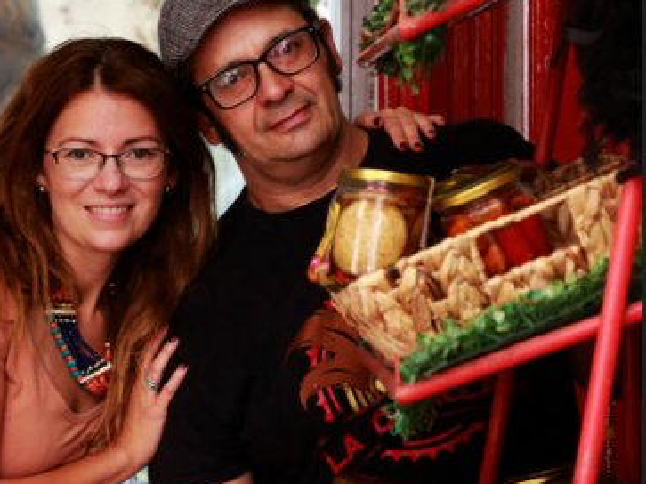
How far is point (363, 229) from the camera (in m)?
3.556
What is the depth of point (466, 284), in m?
3.481
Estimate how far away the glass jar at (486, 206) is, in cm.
354.4
